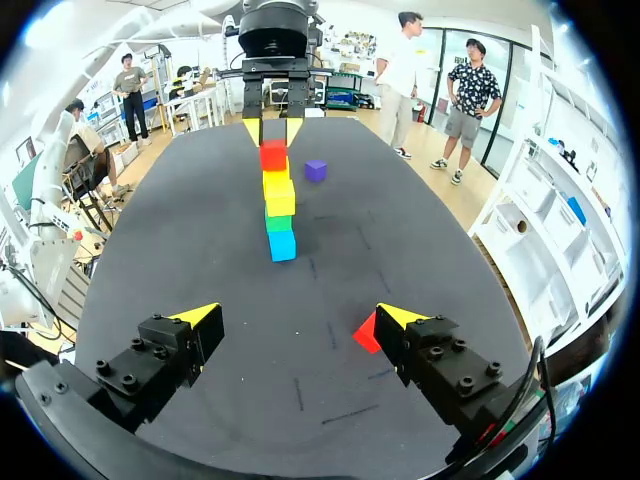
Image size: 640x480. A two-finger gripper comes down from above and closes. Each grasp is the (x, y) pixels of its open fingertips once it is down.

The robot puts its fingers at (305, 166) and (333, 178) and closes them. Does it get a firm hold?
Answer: Yes

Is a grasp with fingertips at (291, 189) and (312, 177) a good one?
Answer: No

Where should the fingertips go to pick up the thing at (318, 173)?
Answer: [[300, 173], [330, 174]]

